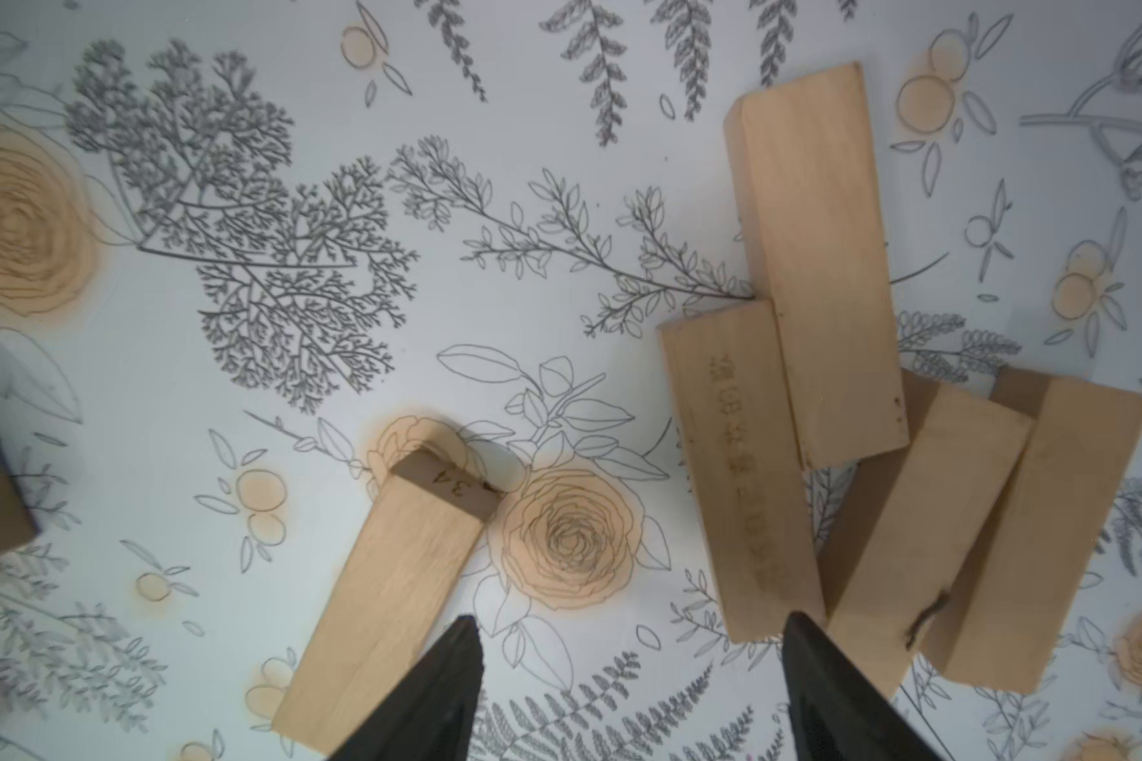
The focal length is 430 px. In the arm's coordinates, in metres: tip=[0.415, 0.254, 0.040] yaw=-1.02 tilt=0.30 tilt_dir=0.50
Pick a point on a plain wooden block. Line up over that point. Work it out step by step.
Plain wooden block: pixel (720, 348)
Spot straight below the gripper: (626, 568)
Gap right in the image ≈ 0.020 m
Gap up in the image ≈ 0.059 m
Image right, in the arm's axes = (cos(yaw), sin(yaw)) = (cos(-1.02), sin(-1.02)) = (0.523, -0.852)
Image up, in the arm's axes = (-sin(yaw), cos(yaw)) = (0.852, 0.523)
Move = gap right × image right + gap up × image up = 0.020 × (0.523, -0.852) + 0.059 × (0.852, 0.523) = (0.061, 0.014) m
Target = tip + move = (0.415, 0.254) + (0.061, 0.014) = (0.476, 0.268) m
Length of the move = √(0.061² + 0.014²) = 0.063 m
Lined up already (within 0.02 m)? 0.063 ≥ 0.02, so no
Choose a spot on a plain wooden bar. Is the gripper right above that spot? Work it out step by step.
Plain wooden bar: pixel (991, 638)
Spot straight below the gripper: (626, 568)
Gap right in the image ≈ 0.093 m
Gap up in the image ≈ -0.010 m
Image right, in the arm's axes = (cos(yaw), sin(yaw)) = (cos(-1.02), sin(-1.02)) = (0.523, -0.852)
Image up, in the arm's axes = (-sin(yaw), cos(yaw)) = (0.852, 0.523)
Move = gap right × image right + gap up × image up = 0.093 × (0.523, -0.852) + (-0.010) × (0.852, 0.523) = (0.040, -0.084) m
Target = tip + move = (0.415, 0.254) + (0.040, -0.084) = (0.455, 0.170) m
Length of the move = √(0.040² + (-0.084)²) = 0.093 m
Lined up (within 0.02 m)? 0.093 ≥ 0.02, so no
